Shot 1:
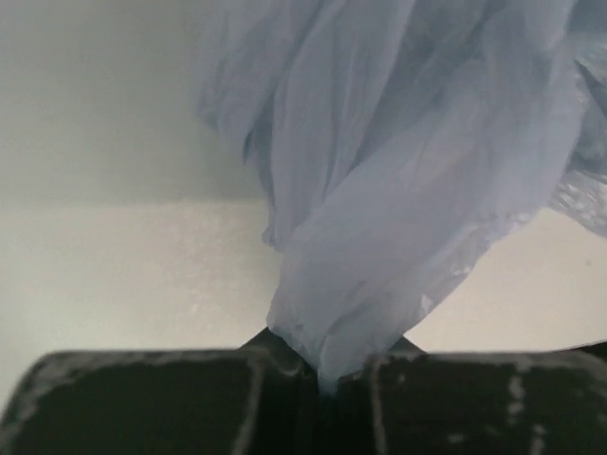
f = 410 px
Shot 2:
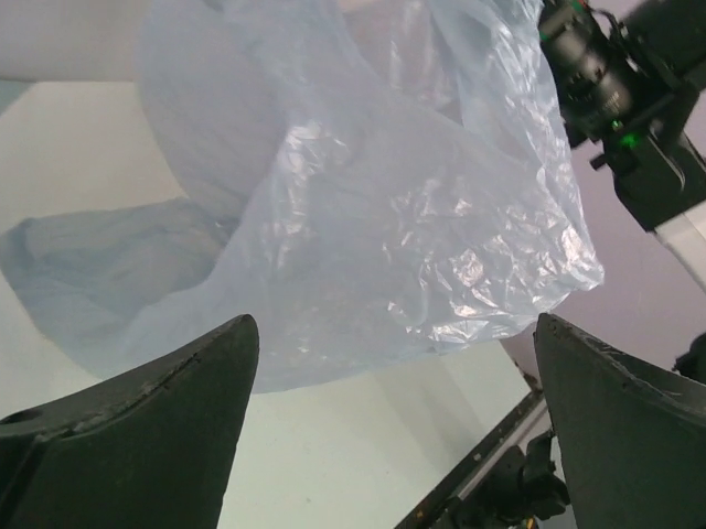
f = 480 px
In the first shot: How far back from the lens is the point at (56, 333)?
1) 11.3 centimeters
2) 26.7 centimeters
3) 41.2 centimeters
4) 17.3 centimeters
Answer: 4
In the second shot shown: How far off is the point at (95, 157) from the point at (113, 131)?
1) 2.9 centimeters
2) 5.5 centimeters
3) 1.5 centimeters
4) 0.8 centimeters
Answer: 2
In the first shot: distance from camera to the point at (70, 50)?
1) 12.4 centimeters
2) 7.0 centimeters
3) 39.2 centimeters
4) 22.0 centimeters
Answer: 1
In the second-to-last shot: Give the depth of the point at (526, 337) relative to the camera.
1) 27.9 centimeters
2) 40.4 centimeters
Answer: 1
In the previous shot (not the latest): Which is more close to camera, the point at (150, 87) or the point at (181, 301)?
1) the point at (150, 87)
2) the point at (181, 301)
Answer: 1
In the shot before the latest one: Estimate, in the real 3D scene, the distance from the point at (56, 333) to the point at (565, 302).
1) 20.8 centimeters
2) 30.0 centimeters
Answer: 2
